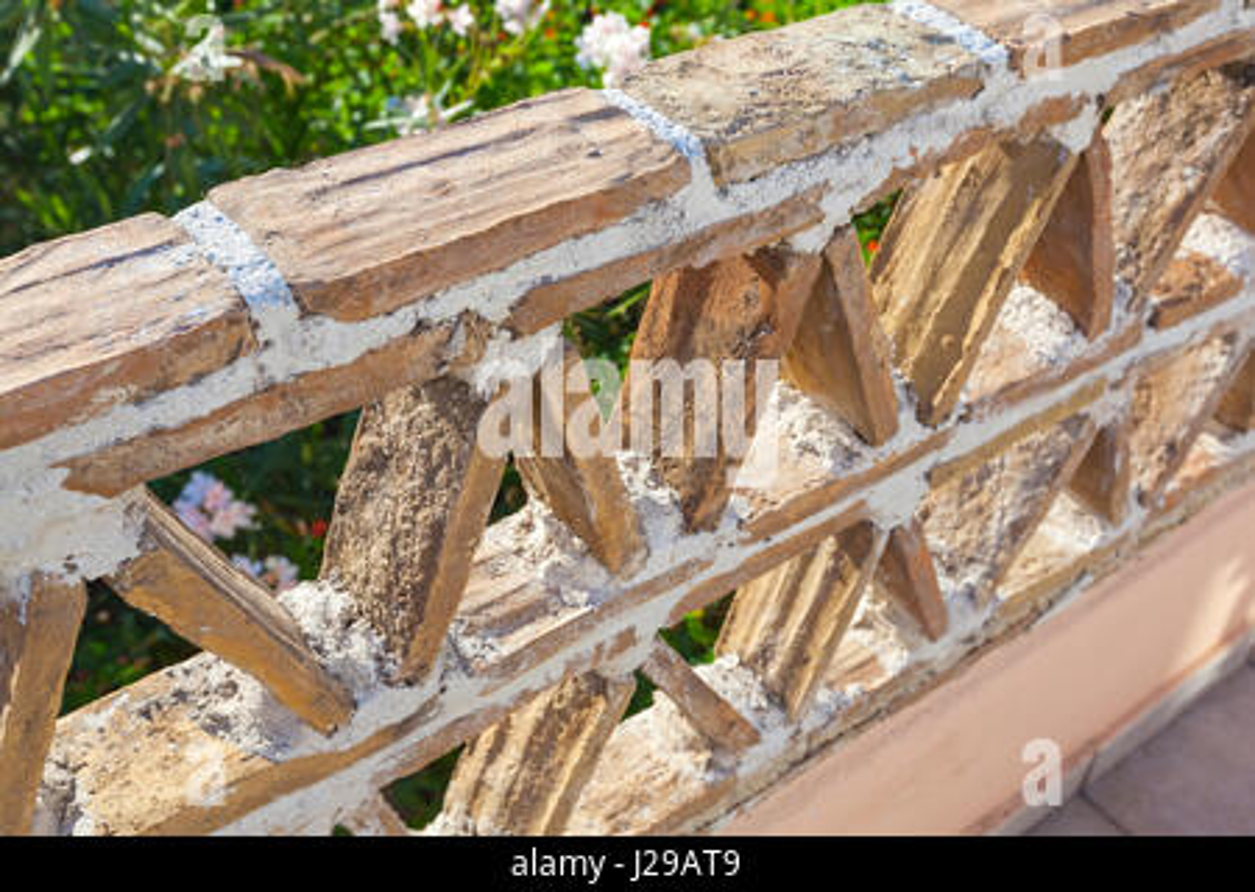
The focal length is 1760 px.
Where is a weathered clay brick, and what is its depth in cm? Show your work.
Pixel: (450, 202)
Opposite edges: (255, 241), (673, 151)
Span in pixels = sqrt((673 - 255)^2 + (241 - 151)^2) = 428 px
Physical span: about 20.4 cm
Depth = focal length * physical span / span in pixels = 1760 * 20.4 / 428 = 83.9 cm
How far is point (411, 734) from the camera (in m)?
0.998
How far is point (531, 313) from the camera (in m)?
0.858
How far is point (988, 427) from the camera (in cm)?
116.5
